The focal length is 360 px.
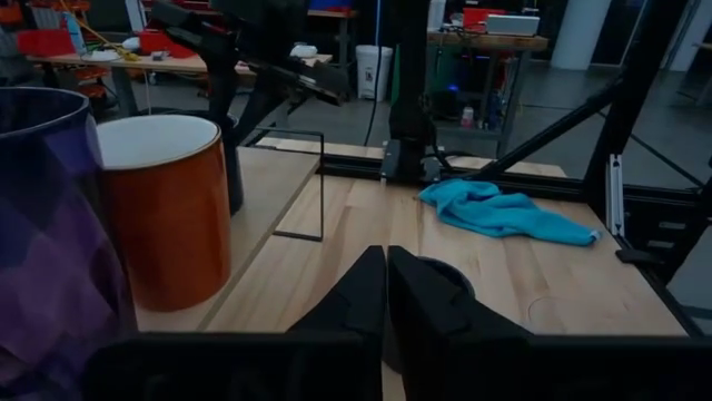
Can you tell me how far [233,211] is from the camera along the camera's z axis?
0.370 meters

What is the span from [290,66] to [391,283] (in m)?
0.287

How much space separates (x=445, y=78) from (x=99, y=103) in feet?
11.129

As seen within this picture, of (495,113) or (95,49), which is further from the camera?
(495,113)

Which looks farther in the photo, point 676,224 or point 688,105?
point 688,105

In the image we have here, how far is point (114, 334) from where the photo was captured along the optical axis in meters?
0.171

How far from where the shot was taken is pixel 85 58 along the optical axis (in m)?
2.272

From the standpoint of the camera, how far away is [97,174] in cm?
14.7

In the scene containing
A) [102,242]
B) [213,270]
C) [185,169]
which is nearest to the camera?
[102,242]

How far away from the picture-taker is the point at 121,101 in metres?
3.213

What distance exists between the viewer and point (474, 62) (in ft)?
11.526

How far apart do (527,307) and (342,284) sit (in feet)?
1.579

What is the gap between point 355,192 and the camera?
2.442ft

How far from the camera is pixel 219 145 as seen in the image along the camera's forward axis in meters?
0.237

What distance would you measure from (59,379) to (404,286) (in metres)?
0.171

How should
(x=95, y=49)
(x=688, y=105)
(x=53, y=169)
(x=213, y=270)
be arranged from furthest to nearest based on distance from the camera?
1. (x=688, y=105)
2. (x=95, y=49)
3. (x=213, y=270)
4. (x=53, y=169)

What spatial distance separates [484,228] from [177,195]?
53.4 cm

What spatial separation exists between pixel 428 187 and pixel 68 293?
0.651m

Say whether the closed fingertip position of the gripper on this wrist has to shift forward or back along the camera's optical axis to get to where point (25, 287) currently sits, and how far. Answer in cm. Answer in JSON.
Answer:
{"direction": "forward", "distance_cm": 2.2}

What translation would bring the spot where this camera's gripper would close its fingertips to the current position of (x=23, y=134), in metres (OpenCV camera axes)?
(-0.118, -0.041, 0.005)

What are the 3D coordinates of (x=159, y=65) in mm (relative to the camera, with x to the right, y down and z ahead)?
(-1249, -871, 2244)

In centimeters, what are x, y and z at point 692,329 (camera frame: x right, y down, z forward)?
(43.1, 16.1, 46.0)

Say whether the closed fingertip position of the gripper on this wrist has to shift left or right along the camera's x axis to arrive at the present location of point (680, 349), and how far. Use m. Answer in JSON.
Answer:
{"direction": "right", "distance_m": 0.021}

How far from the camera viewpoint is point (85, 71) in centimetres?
344.5

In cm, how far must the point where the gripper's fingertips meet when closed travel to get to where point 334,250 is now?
46.8

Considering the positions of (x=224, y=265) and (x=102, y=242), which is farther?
(x=224, y=265)

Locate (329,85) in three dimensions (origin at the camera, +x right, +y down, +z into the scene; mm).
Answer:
(-26, -107, 326)
